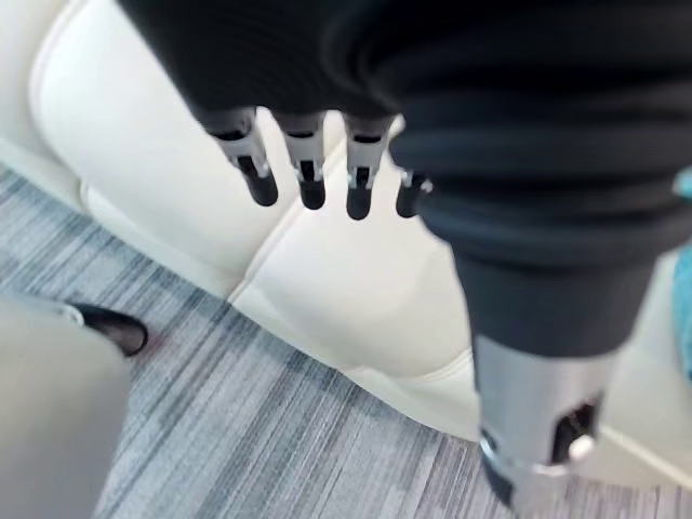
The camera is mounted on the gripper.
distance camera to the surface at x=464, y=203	2.1 inches.
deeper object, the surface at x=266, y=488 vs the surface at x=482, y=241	The surface at x=266, y=488.
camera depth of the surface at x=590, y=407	2.5 inches.
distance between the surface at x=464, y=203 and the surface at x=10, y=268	28.7 inches.
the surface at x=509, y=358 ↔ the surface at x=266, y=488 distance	24.3 inches.
